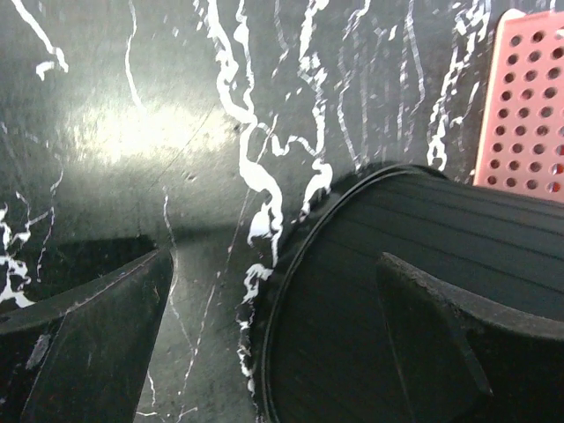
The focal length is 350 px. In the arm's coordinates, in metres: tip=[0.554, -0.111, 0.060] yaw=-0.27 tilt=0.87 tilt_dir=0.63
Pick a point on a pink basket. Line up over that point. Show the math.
Pink basket: at (522, 137)
Going straight down, the gripper lands at: (225, 234)
Gap right in the image ~ 0.262 m
Gap up in the image ~ 0.052 m
Image right, in the arm's axes = (cos(yaw), sin(yaw)) = (cos(-0.27), sin(-0.27)) = (0.964, -0.267)
Image up, in the arm's axes = (-sin(yaw), cos(yaw)) = (0.267, 0.964)
Move = gap right * image right + gap up * image up = 0.262 * (0.964, -0.267) + 0.052 * (0.267, 0.964) = (0.266, -0.020) m
Goal = tip + move = (0.554, -0.111) + (0.266, -0.020) = (0.820, -0.131) m
Distance to move = sqrt(0.266**2 + (-0.020)**2) = 0.267 m
Lined up already (within 0.02 m)? 0.267 >= 0.02, so no
